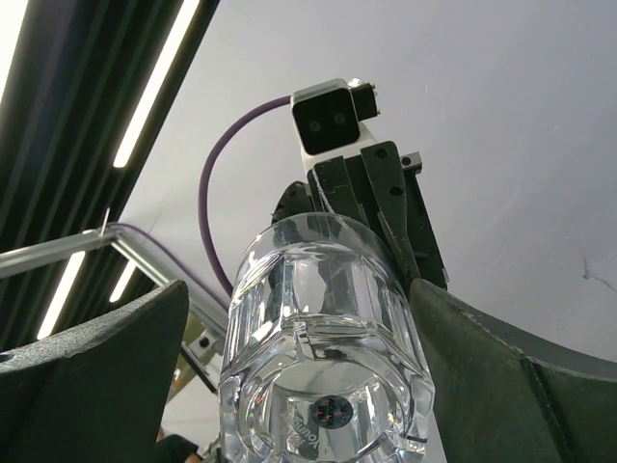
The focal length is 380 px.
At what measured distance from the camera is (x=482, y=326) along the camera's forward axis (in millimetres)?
95

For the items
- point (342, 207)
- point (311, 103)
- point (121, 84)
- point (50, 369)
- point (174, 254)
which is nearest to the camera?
point (50, 369)

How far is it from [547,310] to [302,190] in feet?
1.82

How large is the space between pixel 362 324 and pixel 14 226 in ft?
9.00

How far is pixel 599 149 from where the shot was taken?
0.57 m

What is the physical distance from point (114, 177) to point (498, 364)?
9.875ft

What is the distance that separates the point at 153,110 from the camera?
2.66m

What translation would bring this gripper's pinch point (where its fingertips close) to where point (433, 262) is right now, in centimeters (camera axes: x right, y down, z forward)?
(7.9, -0.3, 7.9)

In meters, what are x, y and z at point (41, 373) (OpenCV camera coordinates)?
(-0.047, 0.024, 0.065)

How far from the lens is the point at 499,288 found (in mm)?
668

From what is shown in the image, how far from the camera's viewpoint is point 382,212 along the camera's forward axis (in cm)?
20.3

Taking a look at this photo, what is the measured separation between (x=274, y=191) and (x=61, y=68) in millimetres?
1799

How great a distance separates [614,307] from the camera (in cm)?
61.5

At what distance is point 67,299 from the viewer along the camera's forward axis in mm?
2974

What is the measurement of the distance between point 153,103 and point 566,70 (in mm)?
2616

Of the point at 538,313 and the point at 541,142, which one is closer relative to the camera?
the point at 541,142

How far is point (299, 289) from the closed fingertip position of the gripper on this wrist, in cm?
2.4

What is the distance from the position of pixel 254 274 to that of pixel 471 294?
0.63 metres

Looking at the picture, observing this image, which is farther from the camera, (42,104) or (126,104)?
(126,104)

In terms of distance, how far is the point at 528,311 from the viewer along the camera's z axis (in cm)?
66.1

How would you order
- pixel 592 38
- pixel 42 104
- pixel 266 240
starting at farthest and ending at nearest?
1. pixel 42 104
2. pixel 592 38
3. pixel 266 240

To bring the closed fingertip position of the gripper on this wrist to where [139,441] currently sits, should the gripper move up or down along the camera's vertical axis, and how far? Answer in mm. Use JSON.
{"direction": "down", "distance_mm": 37}

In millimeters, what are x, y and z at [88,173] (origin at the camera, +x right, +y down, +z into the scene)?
(-1445, -404, 2457)

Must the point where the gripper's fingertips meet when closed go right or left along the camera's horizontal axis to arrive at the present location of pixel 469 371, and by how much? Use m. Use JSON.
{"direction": "right", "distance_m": 0.045}

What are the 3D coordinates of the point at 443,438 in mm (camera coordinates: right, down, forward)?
(41, 62, 114)

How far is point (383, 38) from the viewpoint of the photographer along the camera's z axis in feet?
2.06

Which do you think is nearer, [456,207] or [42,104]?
[456,207]
